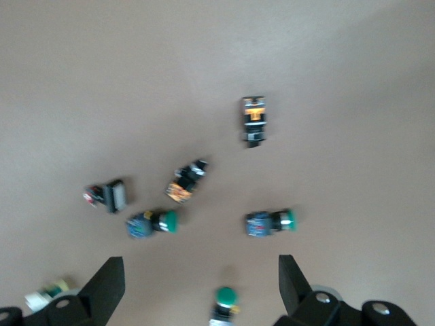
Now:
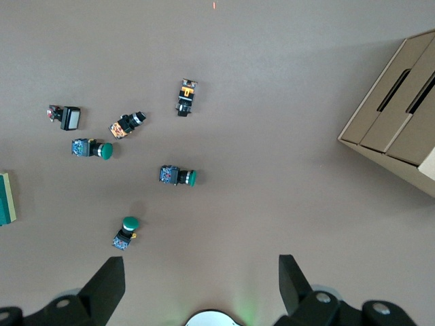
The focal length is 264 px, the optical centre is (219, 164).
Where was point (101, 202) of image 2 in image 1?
[182, 281]
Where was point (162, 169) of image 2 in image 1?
[248, 221]
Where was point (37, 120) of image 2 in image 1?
[76, 210]
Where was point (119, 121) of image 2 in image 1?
[175, 180]
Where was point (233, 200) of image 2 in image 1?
[348, 229]
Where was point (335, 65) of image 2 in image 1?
out of view
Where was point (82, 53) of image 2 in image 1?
[103, 111]
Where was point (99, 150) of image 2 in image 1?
[162, 223]
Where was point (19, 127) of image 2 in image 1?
[58, 225]
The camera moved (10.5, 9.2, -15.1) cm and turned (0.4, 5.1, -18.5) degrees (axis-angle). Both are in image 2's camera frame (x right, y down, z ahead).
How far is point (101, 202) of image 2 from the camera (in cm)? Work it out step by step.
In image 1: (182, 281)
Lens distortion: small
Corrected for the turn = (182, 281) rotated by (-0.4, -5.1, 18.5) degrees = (121, 264)
Shift in y = 264 − 202 = 62 px
Pixels from centre = 264 − 164 = 100 px
Depth = (focal length × move down − pixels from centre × move ahead) ÷ shift = (264 × 9.2 − 100 × (-15.1)) ÷ 62 = (2428.8 − (-1510)) ÷ 62 = 3938.8 ÷ 62 = 63.5 cm
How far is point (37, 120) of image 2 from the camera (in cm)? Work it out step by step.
In image 1: (76, 210)
Lens distortion: small
Corrected for the turn = (76, 210) rotated by (-0.4, -5.1, 18.5) degrees = (36, 160)
Shift in y = 160 − 120 = 40 px
Pixels from centre = 160 − 164 = -4 px
Depth = (focal length × move down − pixels from centre × move ahead) ÷ shift = (264 × 9.2 − (-4) × (-15.1)) ÷ 40 = (2428.8 − 60.4) ÷ 40 = 2368.4 ÷ 40 = 59.2 cm
